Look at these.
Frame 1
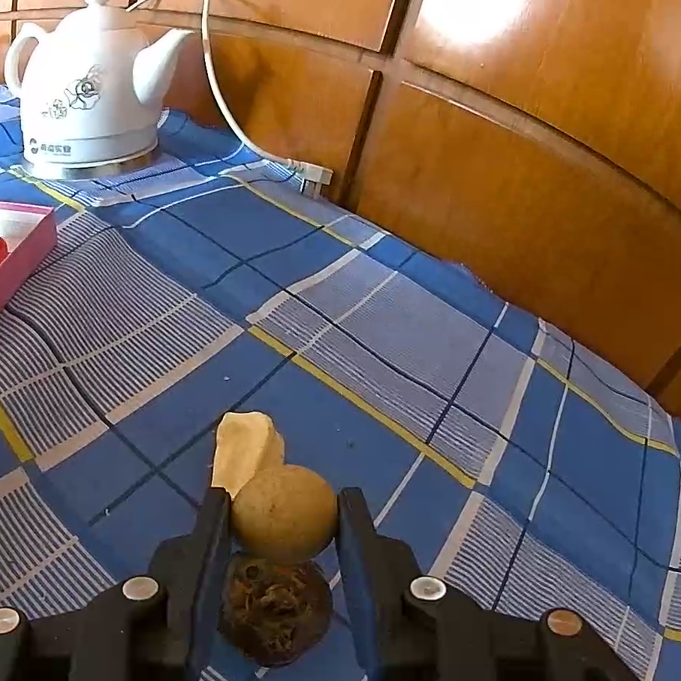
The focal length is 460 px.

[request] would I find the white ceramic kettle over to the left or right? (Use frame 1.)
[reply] left
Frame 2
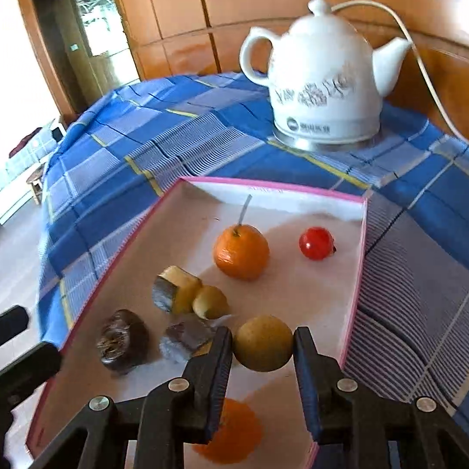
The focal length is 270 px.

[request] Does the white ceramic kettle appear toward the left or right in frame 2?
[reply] right
